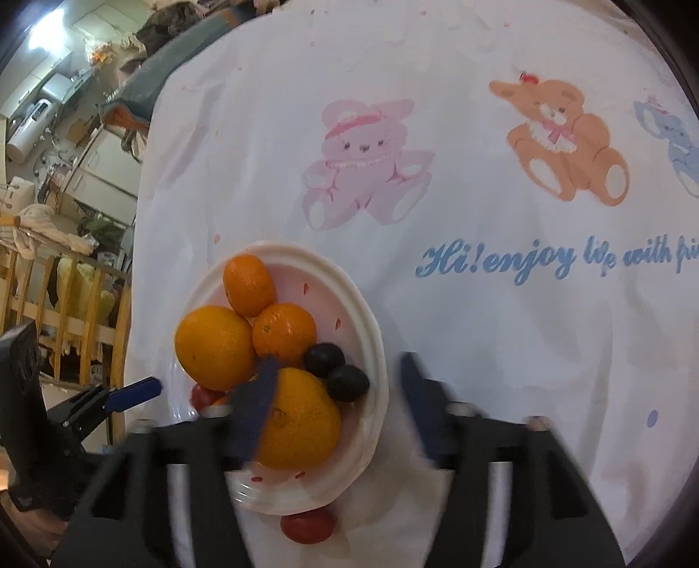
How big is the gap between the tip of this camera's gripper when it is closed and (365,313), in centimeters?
3.2

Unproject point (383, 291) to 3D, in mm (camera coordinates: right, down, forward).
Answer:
(27, 1, 159)

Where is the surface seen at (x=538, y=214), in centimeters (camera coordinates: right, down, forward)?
(11.7, -4.4, 12.2)

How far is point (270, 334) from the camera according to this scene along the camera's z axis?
0.159 metres

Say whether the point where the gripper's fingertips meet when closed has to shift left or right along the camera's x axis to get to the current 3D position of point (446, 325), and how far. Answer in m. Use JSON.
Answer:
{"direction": "right", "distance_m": 0.056}

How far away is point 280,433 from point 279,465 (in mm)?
26

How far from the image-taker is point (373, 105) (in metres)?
0.208

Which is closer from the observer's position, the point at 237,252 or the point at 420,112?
the point at 420,112

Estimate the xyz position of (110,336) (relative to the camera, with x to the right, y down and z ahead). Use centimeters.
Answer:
(-129.2, 25.8, 110.0)

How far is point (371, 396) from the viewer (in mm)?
134

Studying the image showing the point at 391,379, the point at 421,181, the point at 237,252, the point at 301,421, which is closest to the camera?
the point at 301,421

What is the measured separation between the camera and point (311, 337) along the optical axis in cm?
16.5

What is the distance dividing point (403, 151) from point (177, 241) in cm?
25.9

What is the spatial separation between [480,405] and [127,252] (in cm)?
202.5

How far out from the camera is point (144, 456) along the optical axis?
0.047 m

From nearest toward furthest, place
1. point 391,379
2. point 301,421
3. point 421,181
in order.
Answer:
point 301,421 → point 391,379 → point 421,181

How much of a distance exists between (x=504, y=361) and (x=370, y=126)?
0.206 meters

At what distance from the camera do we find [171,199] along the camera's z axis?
286 millimetres

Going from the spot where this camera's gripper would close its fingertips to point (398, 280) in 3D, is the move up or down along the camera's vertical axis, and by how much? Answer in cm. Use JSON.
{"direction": "up", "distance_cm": 4.3}

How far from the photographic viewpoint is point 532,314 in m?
0.114

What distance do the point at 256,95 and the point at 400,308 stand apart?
0.352 meters

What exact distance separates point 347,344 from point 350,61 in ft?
1.043

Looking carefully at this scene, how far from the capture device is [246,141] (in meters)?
0.270

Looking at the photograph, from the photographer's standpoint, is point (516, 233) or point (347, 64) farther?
point (347, 64)

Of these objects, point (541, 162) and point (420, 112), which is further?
point (420, 112)

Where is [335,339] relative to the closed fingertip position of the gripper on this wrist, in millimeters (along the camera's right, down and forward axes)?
(-3, -6, 39)

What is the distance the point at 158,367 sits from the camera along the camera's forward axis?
0.225 m
